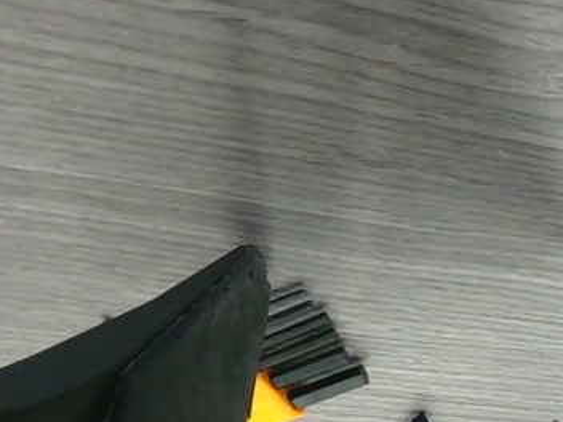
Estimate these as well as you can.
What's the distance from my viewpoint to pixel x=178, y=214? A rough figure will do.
approx. 15cm

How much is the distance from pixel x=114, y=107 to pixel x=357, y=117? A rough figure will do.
approx. 5cm

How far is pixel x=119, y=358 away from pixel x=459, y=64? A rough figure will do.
approx. 8cm

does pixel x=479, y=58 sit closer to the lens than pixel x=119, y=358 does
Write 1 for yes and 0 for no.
0

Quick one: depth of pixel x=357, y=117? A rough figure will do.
approx. 14cm

